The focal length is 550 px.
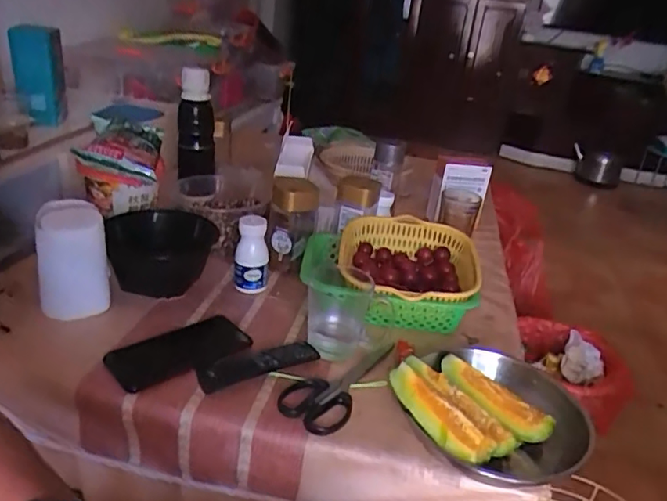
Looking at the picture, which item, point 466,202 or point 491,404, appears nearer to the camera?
point 491,404

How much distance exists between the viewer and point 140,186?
885 millimetres

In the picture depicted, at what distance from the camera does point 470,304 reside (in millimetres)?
735

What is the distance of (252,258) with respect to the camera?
2.600 ft

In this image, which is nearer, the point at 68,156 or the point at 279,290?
the point at 279,290

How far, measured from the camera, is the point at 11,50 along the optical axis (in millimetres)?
1036

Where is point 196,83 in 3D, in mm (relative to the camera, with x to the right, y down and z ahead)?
(-250, -305, 1007)

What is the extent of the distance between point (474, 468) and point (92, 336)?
0.468 m

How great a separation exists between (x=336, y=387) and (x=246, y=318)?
0.596ft

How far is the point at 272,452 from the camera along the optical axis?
0.575m

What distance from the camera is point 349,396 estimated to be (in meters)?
0.620

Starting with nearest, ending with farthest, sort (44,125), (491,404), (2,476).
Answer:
(2,476) → (491,404) → (44,125)

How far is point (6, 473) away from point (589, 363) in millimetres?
1154

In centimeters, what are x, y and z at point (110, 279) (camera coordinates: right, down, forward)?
(-30.4, 3.9, 75.3)

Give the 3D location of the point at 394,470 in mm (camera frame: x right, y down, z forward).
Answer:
(62, 221, 555)

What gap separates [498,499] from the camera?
0.547m

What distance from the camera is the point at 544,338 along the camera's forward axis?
1.214m

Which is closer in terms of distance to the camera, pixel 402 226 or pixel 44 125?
pixel 402 226

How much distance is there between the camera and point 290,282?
0.853 meters

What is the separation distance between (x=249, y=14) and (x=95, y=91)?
0.876 metres

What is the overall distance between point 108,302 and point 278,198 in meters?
0.282

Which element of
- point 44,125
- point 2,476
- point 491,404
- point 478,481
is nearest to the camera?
point 2,476

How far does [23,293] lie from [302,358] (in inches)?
14.75
